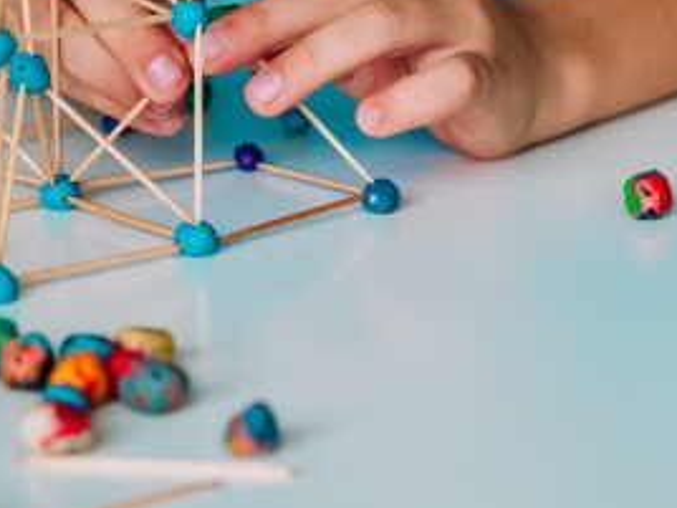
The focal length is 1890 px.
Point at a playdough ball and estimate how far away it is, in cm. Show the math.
Location: (56, 428)
Endpoints: (21, 425), (92, 430)
Size in pixels = √((92 - 21)² + (430 - 425)²) = 71 px
Physical size ≈ 1.5 cm
Distance from the camera = focal length · physical size / size in pixels = 1890 · 1.5 / 71 = 39.9 cm
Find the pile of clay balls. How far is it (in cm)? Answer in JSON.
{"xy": [79, 377], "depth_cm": 41.2}
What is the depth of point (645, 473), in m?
0.39
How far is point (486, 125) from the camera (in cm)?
53.2
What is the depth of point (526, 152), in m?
0.55
